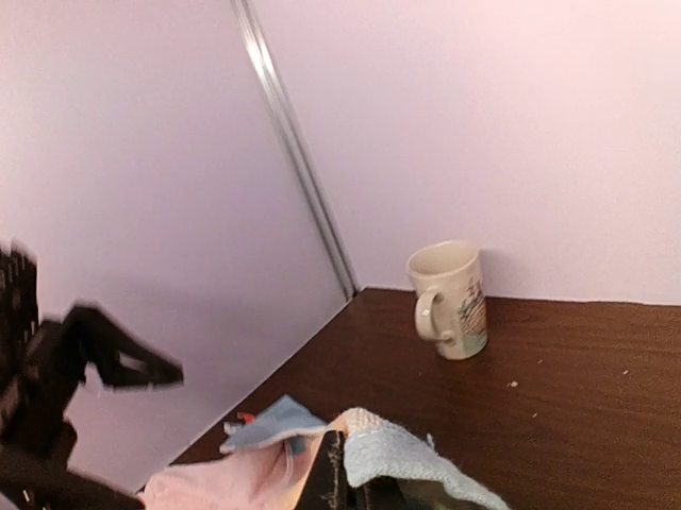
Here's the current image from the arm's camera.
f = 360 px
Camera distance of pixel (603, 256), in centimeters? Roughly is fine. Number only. 40
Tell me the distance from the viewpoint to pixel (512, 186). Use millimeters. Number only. 450
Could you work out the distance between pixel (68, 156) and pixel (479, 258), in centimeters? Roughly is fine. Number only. 55
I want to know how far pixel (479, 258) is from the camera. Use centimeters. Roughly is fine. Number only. 41
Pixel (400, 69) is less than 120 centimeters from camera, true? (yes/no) Yes.
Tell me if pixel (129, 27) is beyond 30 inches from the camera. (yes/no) No.
